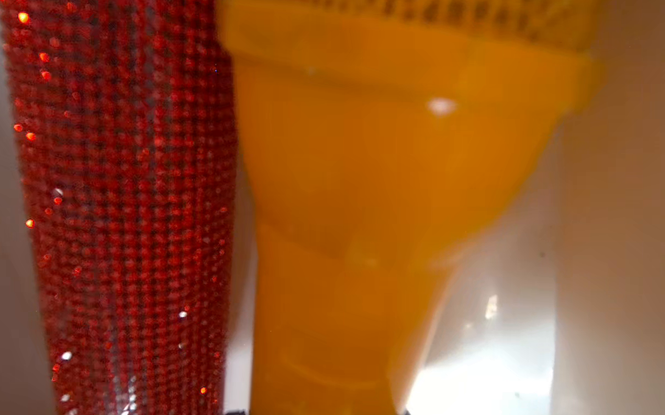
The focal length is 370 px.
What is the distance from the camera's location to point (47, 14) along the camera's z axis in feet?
0.193

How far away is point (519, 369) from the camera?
0.110 m

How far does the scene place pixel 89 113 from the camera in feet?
0.200

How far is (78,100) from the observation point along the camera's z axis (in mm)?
61

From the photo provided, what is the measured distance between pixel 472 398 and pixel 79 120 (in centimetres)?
12.3

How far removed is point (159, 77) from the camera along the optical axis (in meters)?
0.063

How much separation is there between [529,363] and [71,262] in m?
0.120

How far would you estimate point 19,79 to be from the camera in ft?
0.205

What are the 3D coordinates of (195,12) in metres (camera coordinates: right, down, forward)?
(-0.023, -0.031, 0.063)

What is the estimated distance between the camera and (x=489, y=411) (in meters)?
0.114

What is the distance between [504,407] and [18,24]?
0.478 ft

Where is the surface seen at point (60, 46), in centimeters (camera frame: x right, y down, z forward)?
(-4.5, -2.4, 6.0)

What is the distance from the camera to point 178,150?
0.219 feet

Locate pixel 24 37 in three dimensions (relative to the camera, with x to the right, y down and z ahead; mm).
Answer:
(-51, -26, 60)

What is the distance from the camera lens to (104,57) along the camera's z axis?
60 mm
